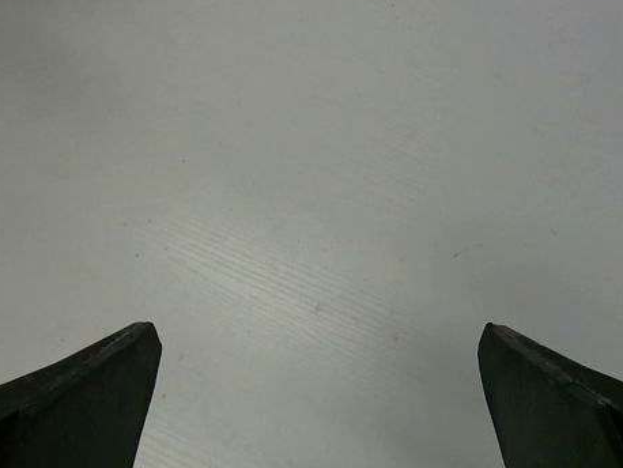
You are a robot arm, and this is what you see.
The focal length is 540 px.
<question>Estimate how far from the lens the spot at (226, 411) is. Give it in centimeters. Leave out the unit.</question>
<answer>32.8</answer>
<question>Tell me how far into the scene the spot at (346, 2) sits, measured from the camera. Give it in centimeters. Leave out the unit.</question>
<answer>41.9</answer>
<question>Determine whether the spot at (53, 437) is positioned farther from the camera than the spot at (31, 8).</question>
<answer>no</answer>
